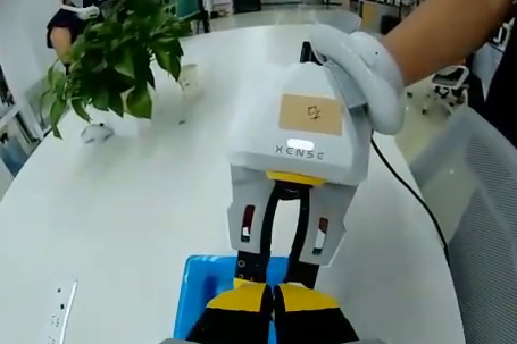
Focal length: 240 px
Can you see whether the tan sticker or the potted plant is farther from the camera?
potted plant

If you measured the tan sticker with a tape, what would you get along its longest side in millimeters? Just the number.
25

